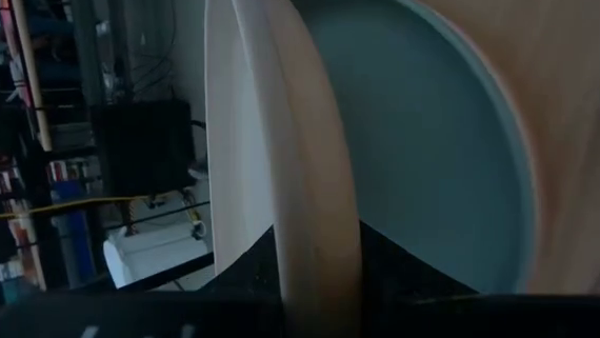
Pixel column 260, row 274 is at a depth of 6.5 centimetres.
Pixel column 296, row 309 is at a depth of 6.4 centimetres.
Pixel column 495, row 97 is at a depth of 15.6 centimetres.
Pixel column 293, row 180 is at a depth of 6.7 centimetres.
